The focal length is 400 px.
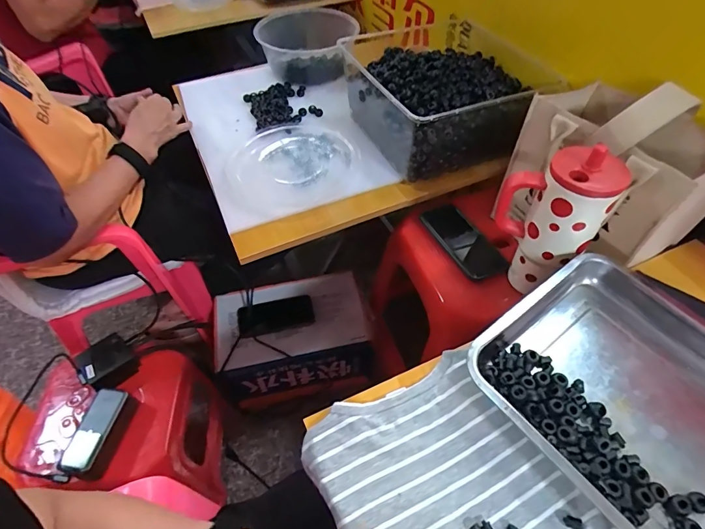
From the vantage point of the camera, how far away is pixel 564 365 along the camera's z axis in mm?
443

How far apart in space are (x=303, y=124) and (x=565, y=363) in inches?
24.78

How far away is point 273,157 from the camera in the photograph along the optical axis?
74.5 centimetres

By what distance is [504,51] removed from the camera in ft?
2.618

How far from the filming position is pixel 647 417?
0.414 m

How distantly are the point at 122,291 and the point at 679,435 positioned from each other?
0.862m

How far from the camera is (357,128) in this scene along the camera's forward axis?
0.828 meters

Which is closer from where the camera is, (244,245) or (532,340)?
(532,340)

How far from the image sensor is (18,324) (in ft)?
3.578

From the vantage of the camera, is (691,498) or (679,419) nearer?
(691,498)

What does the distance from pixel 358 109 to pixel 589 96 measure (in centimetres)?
41.6

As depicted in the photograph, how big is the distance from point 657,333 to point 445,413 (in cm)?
27.4

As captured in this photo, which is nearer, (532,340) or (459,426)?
(459,426)

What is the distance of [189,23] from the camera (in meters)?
1.050

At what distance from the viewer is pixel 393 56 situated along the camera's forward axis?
29.26 inches

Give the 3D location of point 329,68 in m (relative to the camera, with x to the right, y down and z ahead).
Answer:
(-0.052, -0.438, 0.901)

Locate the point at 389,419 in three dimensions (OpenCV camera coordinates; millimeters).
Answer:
(39, 162, 422)

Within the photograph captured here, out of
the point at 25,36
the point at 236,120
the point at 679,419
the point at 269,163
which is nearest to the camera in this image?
the point at 679,419

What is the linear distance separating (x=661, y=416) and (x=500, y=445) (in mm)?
173

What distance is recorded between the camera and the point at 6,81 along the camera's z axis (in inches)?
21.64

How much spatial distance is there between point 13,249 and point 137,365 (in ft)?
0.917

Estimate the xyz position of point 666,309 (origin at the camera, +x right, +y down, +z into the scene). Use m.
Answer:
(0.379, 0.055, 0.487)

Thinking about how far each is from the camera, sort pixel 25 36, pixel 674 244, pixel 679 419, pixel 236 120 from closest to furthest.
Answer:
1. pixel 679 419
2. pixel 674 244
3. pixel 236 120
4. pixel 25 36
